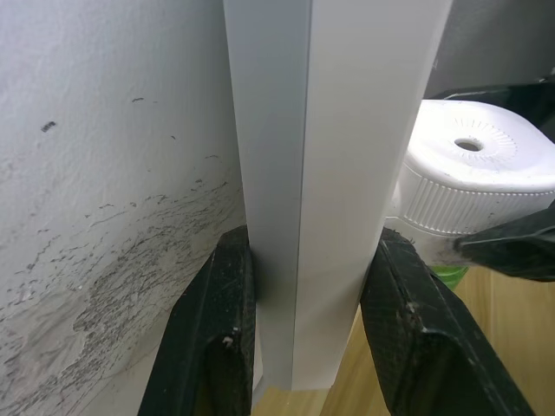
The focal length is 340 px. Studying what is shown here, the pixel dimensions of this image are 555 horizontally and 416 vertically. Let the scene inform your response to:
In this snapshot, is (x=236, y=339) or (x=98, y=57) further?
(x=98, y=57)

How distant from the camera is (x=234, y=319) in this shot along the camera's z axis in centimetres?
6.1

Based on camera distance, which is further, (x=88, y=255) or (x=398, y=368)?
(x=88, y=255)

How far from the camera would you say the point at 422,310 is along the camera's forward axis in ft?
0.199

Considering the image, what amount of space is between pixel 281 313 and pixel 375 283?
0.026 meters

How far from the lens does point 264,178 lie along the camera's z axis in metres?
0.064

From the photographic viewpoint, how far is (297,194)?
0.063m

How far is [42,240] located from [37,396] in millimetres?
68

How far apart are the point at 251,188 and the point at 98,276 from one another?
85 millimetres

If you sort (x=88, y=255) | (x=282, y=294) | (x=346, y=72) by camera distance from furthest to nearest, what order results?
(x=88, y=255)
(x=282, y=294)
(x=346, y=72)

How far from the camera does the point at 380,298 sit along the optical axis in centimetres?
7.2

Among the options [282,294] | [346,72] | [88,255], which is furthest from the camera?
[88,255]

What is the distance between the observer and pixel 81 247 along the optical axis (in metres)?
0.110

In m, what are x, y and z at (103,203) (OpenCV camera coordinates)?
(-0.055, 0.000, 0.111)

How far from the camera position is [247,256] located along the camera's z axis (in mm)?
75

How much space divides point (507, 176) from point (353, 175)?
0.067m

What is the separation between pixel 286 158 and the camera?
6.0cm

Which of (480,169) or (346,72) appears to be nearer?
(346,72)

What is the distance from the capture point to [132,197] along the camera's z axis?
0.120 metres

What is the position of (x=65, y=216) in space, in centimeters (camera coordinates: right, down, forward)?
(-6.1, 0.4, 10.0)

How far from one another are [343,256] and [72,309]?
9.9cm

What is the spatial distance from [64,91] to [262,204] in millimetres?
62

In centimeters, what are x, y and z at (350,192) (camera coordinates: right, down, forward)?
(1.4, -0.2, 6.3)
